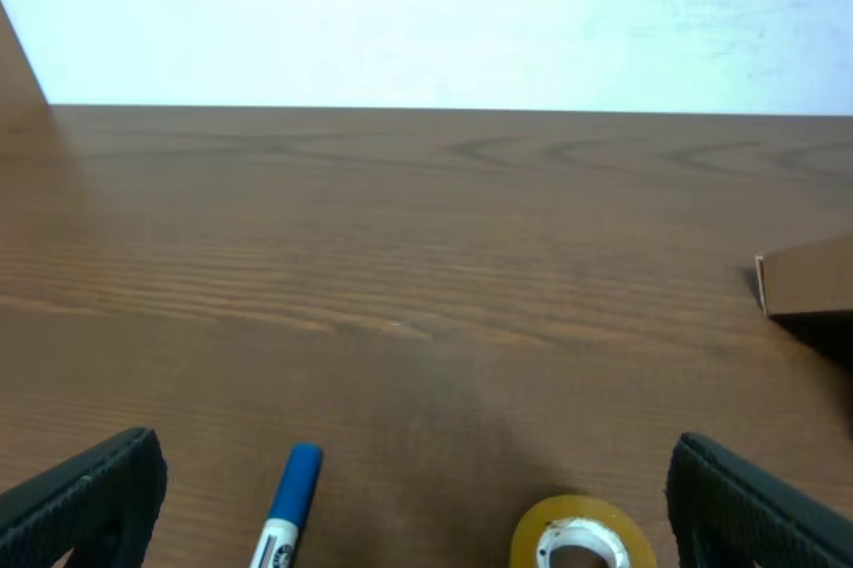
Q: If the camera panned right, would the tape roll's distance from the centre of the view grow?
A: no
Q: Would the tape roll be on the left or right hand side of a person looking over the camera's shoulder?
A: right
